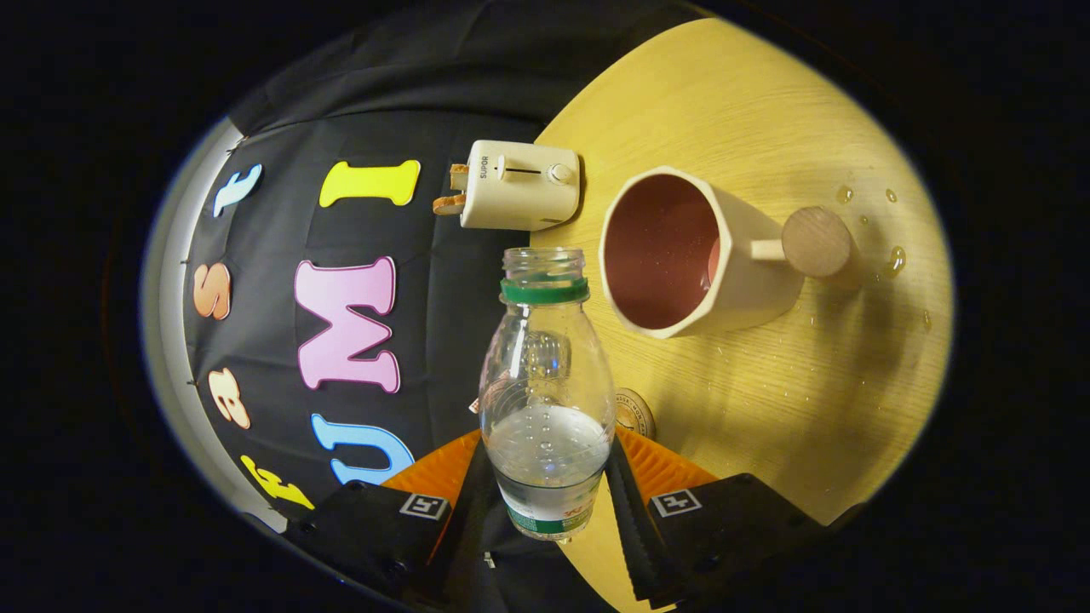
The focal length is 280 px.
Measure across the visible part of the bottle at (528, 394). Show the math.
True size ≈ 5.1 cm
Edge pixels: (479, 394), (614, 394)
Size in pixels = 614 − 479 = 135 px
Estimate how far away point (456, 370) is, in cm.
63.7
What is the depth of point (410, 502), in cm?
6.1
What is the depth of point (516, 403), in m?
0.094
